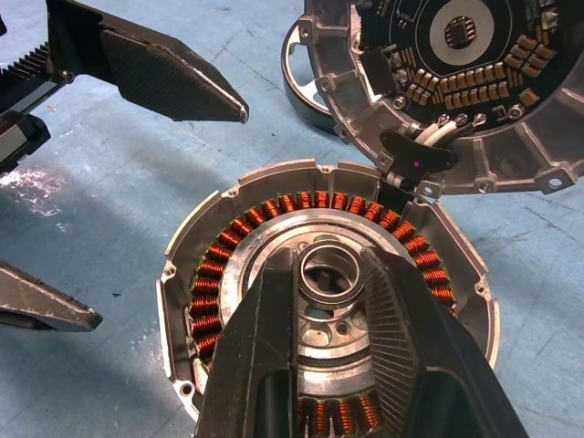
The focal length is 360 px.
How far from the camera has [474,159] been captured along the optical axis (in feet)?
0.34

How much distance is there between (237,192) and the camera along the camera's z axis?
0.411 feet

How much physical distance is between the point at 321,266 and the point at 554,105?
0.237 feet

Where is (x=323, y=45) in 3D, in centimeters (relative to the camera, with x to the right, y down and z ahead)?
(1.1, -5.5, 11.2)

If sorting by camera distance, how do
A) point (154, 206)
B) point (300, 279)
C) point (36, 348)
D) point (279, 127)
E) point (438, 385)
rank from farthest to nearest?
point (279, 127), point (154, 206), point (36, 348), point (300, 279), point (438, 385)

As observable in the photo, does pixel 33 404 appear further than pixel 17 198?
No

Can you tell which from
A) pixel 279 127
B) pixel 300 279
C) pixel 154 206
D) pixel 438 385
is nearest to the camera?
pixel 438 385

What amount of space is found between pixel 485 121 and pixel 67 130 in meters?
0.20

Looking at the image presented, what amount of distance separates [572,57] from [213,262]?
107mm

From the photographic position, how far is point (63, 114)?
0.20m

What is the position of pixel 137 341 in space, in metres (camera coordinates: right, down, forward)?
(-0.052, 0.042, 0.124)

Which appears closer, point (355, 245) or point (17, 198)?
point (355, 245)

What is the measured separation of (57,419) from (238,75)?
192 millimetres

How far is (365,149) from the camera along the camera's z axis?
0.12 metres

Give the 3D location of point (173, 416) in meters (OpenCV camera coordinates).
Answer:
(-0.035, 0.061, 0.110)

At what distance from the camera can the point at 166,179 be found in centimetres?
17.0

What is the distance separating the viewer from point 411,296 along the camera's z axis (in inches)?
2.89

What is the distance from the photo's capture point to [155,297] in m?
0.13

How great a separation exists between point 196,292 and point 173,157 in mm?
92

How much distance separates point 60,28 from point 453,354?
0.15m

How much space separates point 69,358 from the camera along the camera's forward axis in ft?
0.40

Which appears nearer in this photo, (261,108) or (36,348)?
(36,348)

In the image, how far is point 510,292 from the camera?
13.5 cm
